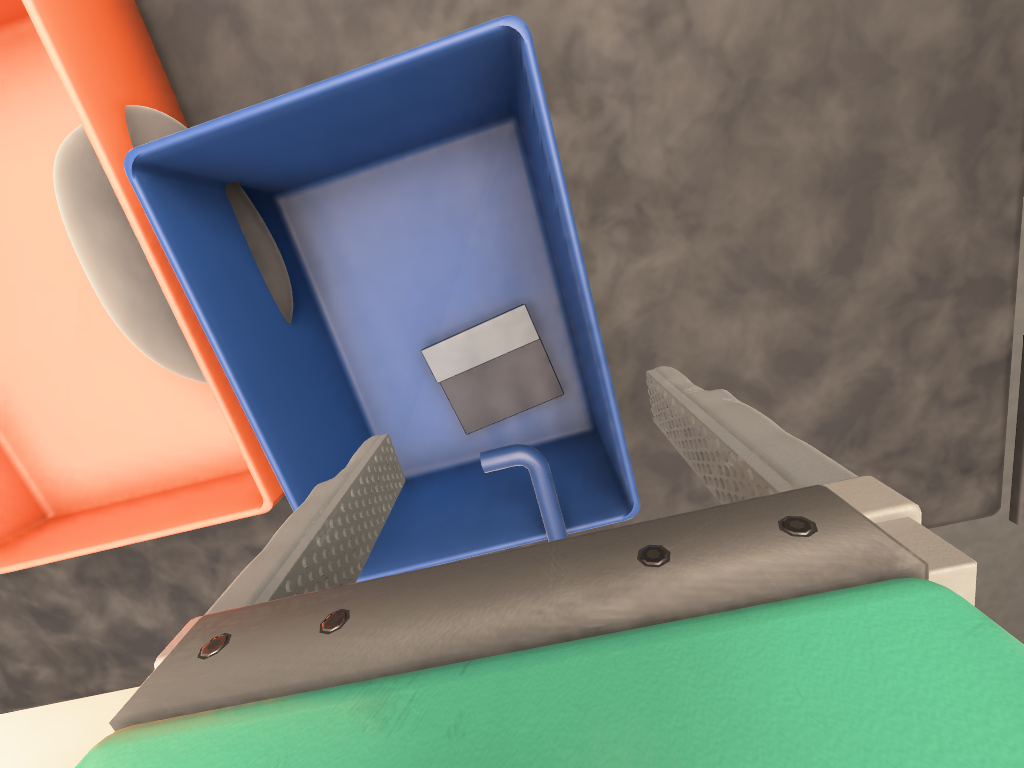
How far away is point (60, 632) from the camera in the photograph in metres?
0.454

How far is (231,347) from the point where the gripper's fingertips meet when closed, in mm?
170

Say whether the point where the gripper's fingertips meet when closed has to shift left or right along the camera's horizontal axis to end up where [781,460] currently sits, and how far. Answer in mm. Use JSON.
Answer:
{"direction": "right", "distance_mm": 55}

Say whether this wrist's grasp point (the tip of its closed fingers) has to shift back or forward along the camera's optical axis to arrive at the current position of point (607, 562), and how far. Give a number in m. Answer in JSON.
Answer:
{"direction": "back", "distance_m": 0.120}

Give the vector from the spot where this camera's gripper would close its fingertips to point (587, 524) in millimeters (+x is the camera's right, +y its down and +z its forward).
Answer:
(41, 65, 73)

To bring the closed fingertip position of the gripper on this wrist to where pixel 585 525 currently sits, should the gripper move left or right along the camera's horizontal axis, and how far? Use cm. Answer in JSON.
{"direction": "right", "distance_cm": 4.0}

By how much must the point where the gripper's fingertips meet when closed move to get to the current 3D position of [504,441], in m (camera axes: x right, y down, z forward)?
(-0.010, 0.032, 0.193)

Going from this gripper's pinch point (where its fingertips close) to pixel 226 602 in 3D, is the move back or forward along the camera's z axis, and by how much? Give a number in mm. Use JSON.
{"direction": "back", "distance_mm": 87}

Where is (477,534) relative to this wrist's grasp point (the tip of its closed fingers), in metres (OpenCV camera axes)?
(-0.026, 0.078, 0.093)

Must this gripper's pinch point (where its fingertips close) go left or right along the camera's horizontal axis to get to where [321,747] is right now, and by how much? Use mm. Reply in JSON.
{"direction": "left", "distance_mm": 25}

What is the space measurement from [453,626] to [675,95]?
362 millimetres

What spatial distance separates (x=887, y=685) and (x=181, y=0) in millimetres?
461

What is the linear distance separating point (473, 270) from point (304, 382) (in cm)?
14.8

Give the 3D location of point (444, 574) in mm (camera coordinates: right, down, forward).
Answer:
(-11, 32, 72)

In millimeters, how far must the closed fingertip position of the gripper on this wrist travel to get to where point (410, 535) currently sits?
162

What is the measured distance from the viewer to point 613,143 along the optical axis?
314 mm

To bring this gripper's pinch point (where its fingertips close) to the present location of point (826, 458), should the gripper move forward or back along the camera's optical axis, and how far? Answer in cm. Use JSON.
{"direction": "back", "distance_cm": 9.3}

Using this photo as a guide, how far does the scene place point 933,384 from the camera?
1.191ft

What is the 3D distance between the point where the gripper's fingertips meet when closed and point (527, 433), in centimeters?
19.3

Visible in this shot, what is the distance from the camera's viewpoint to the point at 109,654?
0.461m
